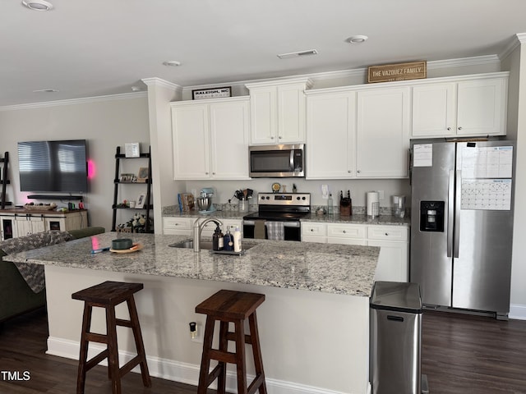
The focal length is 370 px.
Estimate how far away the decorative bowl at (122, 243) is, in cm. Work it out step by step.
Endpoints: (111, 245), (133, 243)
Physical span ≈ 15.8 cm
Apparent span = √((133 - 111)² + (245 - 243)²) = 22 px
Distance = focal length × physical span / apparent span = 370 × 15.8 / 22 = 265.7 cm
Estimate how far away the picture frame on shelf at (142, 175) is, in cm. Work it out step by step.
Endpoints: (142, 167), (142, 182)
Physical span ≈ 23.4 cm
Apparent span = 182 - 167 = 15 px
Distance = focal length × physical span / apparent span = 370 × 23.4 / 15 = 577.2 cm
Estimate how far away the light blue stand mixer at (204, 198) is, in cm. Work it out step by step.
Endpoints: (205, 187), (205, 212)
Physical span ≈ 33.2 cm
Apparent span = 212 - 187 = 25 px
Distance = focal length × physical span / apparent span = 370 × 33.2 / 25 = 491.4 cm
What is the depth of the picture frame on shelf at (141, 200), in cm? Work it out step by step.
Endpoints: (142, 193), (139, 208)
Physical span ≈ 23.4 cm
Apparent span = √((142 - 139)² + (208 - 193)²) = 15 px
Distance = focal length × physical span / apparent span = 370 × 23.4 / 15 = 577.2 cm
